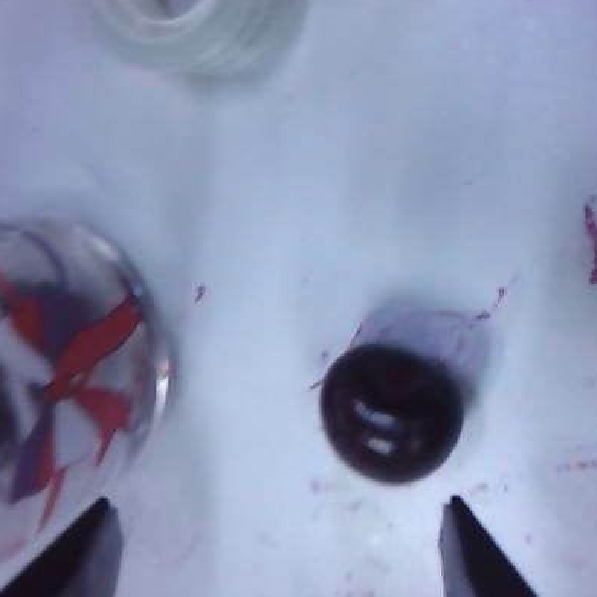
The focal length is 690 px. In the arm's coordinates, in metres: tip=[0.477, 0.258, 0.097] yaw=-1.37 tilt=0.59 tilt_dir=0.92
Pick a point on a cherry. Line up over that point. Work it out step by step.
Cherry: pixel (390, 411)
Spot straight below the gripper: (381, 409)
Gap right in the picture: about 0.002 m
Gap up in the picture: about 0.000 m
Picture right, in the arm's axes = (cos(yaw), sin(yaw)) = (cos(-1.37), sin(-1.37)) = (0.199, -0.980)
Picture up, in the arm's axes = (-sin(yaw), cos(yaw)) = (0.980, 0.199)
Move = gap right * picture right + gap up * picture up = 0.002 * (0.199, -0.980) + 0.000 * (0.980, 0.199) = (0.000, -0.002) m
New position = tip + move = (0.477, 0.258) + (0.000, -0.002) = (0.477, 0.256) m
Length of the move = sqrt(0.000^2 + (-0.002)^2) = 0.002 m
Lined up already (within 0.02 m)? 0.002 < 0.02, so yes
